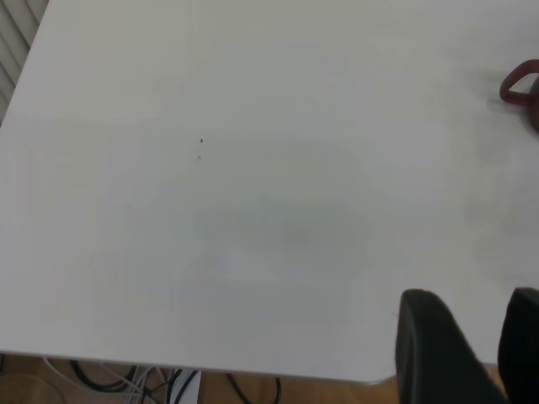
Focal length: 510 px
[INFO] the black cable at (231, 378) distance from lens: 133.6 cm
